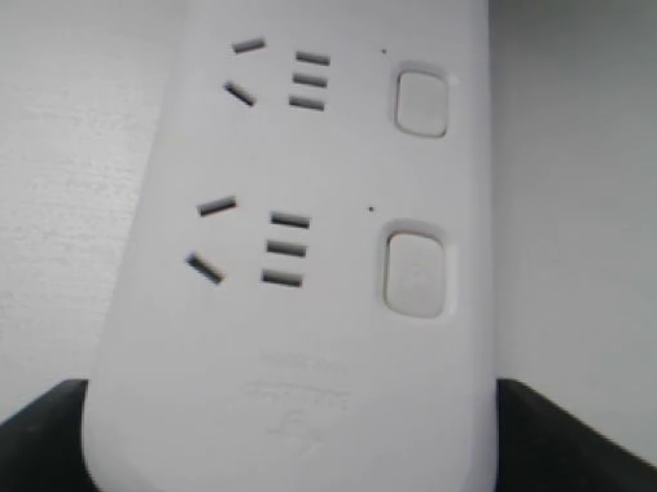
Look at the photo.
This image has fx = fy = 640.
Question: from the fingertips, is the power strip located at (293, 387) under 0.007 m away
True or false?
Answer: false

